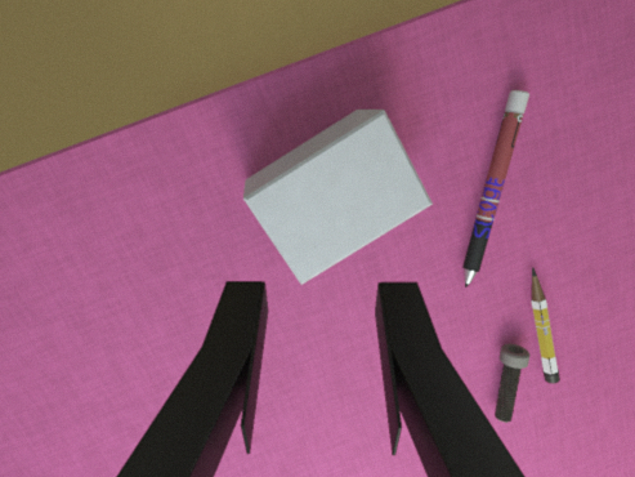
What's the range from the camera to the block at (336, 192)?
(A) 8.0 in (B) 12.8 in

(A) 8.0 in

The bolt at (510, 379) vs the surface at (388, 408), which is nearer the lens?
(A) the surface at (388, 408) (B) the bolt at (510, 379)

(A) the surface at (388, 408)

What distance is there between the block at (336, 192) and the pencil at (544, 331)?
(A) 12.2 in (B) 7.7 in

(B) 7.7 in

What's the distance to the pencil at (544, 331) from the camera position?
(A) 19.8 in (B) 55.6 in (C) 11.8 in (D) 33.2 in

(C) 11.8 in

